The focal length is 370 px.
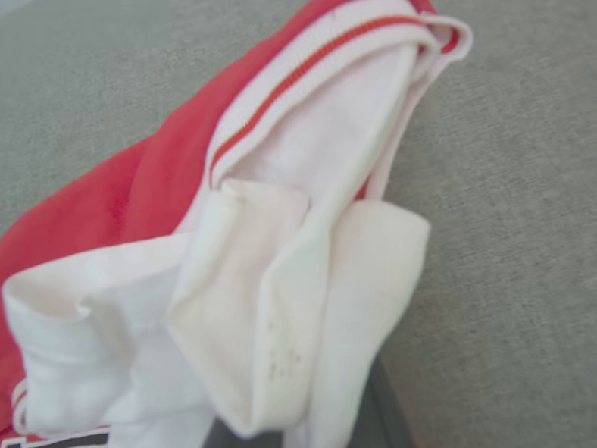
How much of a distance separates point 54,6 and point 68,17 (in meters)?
0.027

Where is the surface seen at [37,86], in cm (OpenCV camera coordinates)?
(-15.6, -8.2, 22.4)

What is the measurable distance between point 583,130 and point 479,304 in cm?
8.3

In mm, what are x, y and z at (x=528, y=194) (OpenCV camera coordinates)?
(86, -11, 135)

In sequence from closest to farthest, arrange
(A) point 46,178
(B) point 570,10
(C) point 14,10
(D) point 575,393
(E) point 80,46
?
(D) point 575,393, (B) point 570,10, (A) point 46,178, (E) point 80,46, (C) point 14,10

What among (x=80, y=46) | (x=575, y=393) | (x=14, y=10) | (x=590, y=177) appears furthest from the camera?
(x=14, y=10)

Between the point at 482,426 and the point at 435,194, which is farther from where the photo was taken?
the point at 435,194

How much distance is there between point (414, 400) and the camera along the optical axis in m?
0.121

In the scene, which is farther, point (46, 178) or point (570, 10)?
point (46, 178)

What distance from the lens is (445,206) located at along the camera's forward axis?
0.459 feet

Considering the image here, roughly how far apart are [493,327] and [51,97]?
0.826 ft

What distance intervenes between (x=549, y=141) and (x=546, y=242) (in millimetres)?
42

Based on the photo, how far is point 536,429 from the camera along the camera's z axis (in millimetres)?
112

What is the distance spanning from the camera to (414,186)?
14.5cm

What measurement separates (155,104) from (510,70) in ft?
0.553

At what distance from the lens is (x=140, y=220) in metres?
0.133

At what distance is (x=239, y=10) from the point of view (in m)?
0.205

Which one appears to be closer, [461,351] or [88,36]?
[461,351]

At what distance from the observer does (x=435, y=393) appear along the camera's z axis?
12.1cm

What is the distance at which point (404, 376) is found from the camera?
4.88 inches

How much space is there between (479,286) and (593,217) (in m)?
0.050

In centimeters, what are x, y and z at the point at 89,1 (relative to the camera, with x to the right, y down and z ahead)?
(-14.0, -14.9, 24.9)

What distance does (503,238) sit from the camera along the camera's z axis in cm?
13.2
